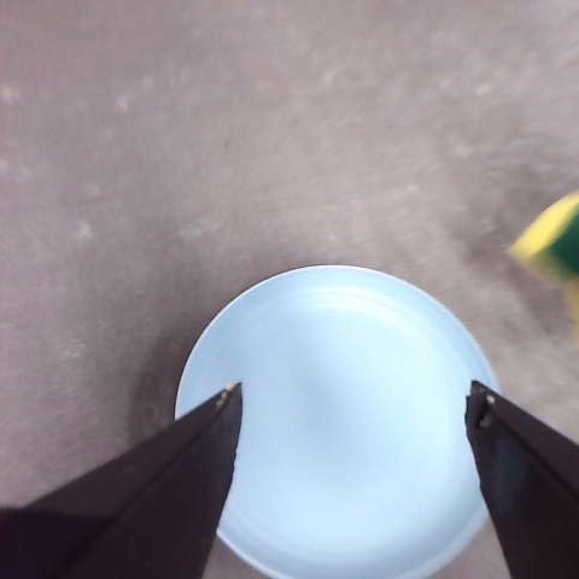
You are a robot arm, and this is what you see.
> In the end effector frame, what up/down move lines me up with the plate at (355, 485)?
Down 15.5cm.
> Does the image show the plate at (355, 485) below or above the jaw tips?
Below.
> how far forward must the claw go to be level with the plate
15.5cm.
